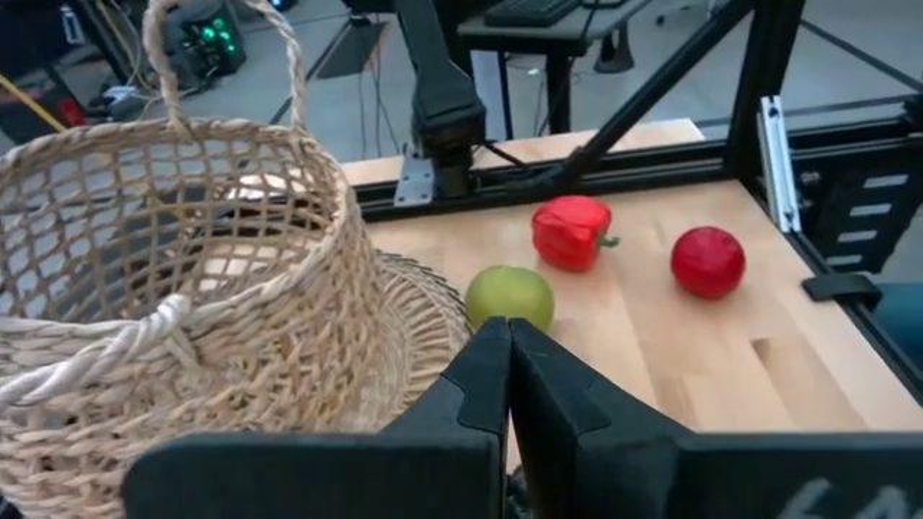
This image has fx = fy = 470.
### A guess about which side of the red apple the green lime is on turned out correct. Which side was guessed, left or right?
left

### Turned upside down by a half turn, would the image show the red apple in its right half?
no

